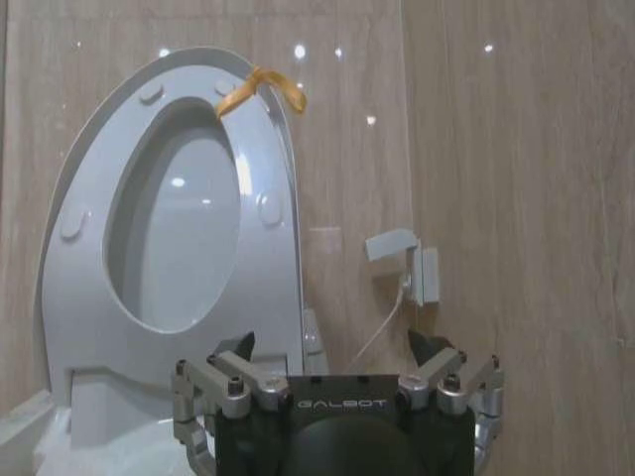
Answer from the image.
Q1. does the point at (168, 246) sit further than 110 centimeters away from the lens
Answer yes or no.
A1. No.

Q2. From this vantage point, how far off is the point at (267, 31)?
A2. Around 87.4 centimeters.

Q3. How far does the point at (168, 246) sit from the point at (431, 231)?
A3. Around 50.8 centimeters.

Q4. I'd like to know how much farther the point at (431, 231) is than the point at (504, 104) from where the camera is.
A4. Around 25.5 centimeters.

